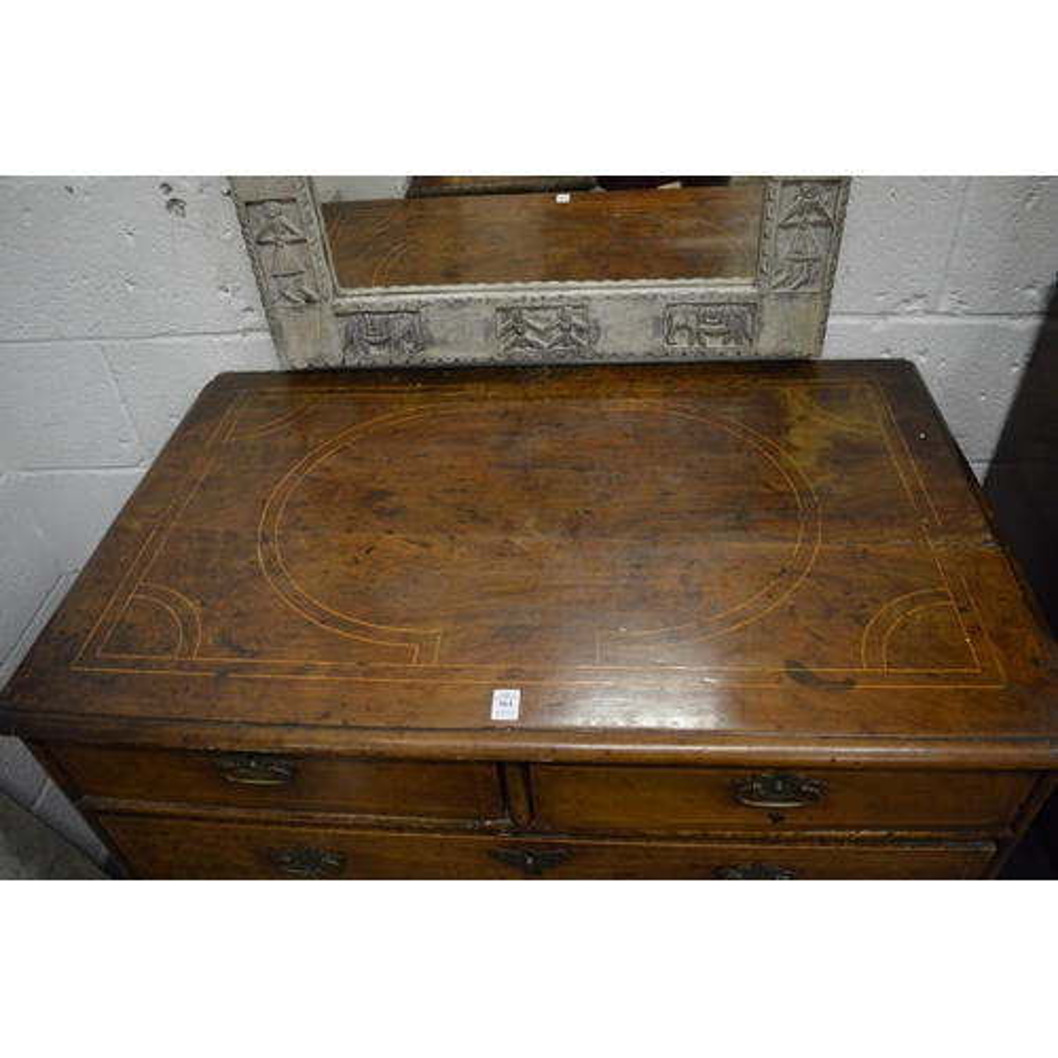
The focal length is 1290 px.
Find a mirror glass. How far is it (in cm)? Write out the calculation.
Position in the image: (538, 227)
Edge pixels: (326, 231), (758, 227)
Size in the image = √((758 − 326)² + (231 − 227)²) = 432 px
Real size ≈ 47.9 cm
Distance from the camera = focal length × real size ÷ size in the image = 1290 × 47.9 ÷ 432 = 143.0 cm
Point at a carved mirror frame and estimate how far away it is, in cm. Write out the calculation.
Position in the image: (551, 303)
Edge pixels: (263, 295), (830, 295)
Size in the image = 830 − 263 = 567 px
Real size ≈ 63.9 cm
Distance from the camera = focal length × real size ÷ size in the image = 1290 × 63.9 ÷ 567 = 145.4 cm
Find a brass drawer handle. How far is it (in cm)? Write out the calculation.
Position in the image: (779, 790)
Edge pixels: (735, 792), (826, 790)
Size in the image = √((826 − 735)² + (792 − 790)²) = 91 px
Real size ≈ 8.4 cm
Distance from the camera = focal length × real size ÷ size in the image = 1290 × 8.4 ÷ 91 = 119.1 cm
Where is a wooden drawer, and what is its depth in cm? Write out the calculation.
Position in the image: (494, 853)
Edge pixels: (100, 822), (989, 860)
Size in the image = √((989 − 100)² + (860 − 822)²) = 890 px
Real size ≈ 89.5 cm
Distance from the camera = focal length × real size ÷ size in the image = 1290 × 89.5 ÷ 890 = 129.7 cm
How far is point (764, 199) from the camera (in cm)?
136.8
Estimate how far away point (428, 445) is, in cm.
142.9
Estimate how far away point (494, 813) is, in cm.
125.0
